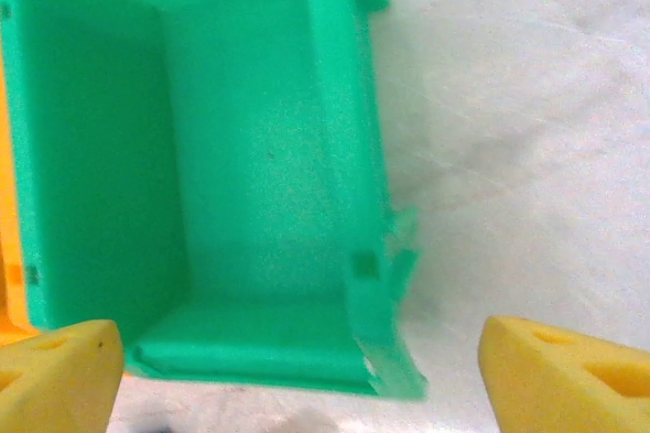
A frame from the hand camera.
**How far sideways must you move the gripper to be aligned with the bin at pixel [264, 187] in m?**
0.014m left.

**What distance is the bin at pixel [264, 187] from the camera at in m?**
0.194m.

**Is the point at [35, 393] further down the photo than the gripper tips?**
Yes.

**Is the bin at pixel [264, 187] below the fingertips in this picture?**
No.

